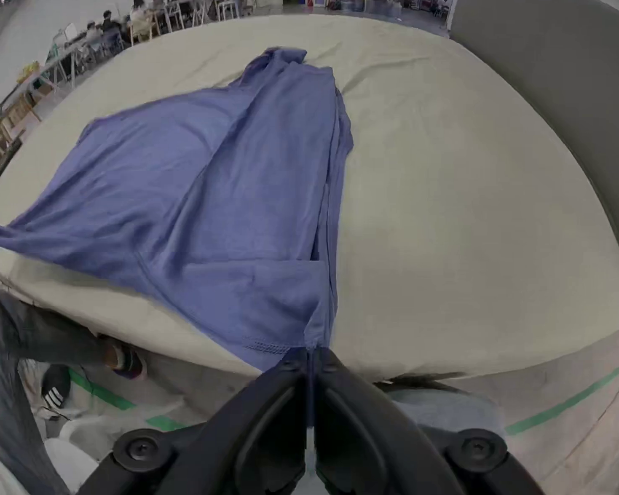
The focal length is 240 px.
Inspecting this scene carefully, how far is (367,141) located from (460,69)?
598mm

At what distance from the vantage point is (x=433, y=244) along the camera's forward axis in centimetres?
23.6

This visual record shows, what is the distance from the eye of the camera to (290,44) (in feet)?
1.69

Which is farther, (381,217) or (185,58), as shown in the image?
(185,58)

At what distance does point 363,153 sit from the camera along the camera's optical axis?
11.12 inches

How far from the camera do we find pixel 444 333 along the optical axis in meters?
0.22

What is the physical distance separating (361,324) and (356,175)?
0.542 feet

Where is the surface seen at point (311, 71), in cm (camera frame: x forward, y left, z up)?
(37.5, -0.4, 33.0)

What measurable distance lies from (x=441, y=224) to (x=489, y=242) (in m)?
0.08

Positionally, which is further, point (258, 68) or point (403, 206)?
point (258, 68)

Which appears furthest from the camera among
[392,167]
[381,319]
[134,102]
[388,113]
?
[134,102]

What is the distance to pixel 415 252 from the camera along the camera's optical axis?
0.23 m

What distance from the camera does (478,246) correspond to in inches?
9.46

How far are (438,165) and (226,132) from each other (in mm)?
293

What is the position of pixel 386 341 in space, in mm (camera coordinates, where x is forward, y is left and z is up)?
(220, -77, -93)

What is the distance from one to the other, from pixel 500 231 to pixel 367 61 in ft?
1.57

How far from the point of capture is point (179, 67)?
1.548 feet

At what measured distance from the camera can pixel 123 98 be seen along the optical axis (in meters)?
0.41

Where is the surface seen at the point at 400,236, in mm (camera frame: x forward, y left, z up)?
(238, -94, 12)

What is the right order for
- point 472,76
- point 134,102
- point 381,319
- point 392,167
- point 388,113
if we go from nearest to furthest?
point 381,319, point 392,167, point 388,113, point 134,102, point 472,76

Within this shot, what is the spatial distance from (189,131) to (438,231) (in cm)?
36.4

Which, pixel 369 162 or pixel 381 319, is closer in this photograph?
pixel 381 319

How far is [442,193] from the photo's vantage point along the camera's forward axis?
0.844 ft
